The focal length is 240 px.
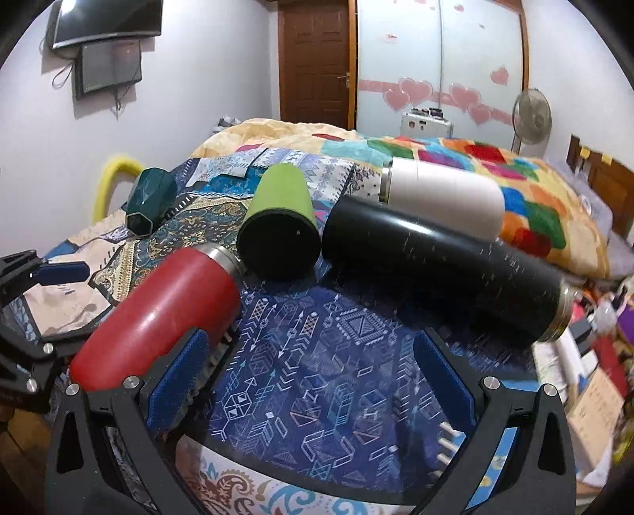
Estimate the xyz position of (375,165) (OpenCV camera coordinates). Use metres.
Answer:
(0.150, -0.223, 0.518)

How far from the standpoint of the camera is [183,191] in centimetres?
62.3

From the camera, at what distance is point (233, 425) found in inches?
4.08

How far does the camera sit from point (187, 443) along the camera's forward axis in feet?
0.295

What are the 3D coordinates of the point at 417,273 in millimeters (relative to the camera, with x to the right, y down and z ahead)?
(71, 7, 151)

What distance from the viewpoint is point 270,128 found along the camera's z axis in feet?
2.515

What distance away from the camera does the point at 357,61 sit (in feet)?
4.768

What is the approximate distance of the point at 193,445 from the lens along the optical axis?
90 mm

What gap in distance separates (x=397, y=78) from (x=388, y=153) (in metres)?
1.530

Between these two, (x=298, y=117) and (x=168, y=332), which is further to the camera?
(x=298, y=117)

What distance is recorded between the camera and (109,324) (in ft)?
0.283

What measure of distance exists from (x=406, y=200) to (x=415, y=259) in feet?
0.292

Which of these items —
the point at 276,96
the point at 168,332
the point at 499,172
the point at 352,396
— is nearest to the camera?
the point at 168,332

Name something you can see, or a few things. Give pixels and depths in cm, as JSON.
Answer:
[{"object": "green cup", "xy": [279, 222], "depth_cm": 17.0}, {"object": "red cup", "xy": [162, 313], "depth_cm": 10.1}]

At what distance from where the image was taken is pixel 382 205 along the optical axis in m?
0.177

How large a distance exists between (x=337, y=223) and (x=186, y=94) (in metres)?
1.749

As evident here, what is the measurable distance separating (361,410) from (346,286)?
101 mm

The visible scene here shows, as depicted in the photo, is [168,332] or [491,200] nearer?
[168,332]
